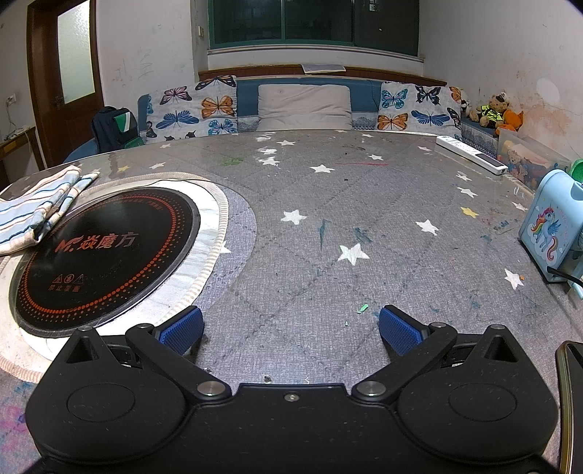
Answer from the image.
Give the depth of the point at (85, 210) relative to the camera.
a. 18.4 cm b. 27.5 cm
b
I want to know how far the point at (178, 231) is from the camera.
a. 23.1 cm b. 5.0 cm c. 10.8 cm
a
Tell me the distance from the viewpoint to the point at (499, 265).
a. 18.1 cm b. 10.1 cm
a
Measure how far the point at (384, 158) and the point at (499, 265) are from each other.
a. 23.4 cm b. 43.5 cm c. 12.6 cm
a
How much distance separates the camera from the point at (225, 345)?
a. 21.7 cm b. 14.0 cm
b
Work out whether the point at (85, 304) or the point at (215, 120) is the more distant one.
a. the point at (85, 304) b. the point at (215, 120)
b
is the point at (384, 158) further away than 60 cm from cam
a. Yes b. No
b
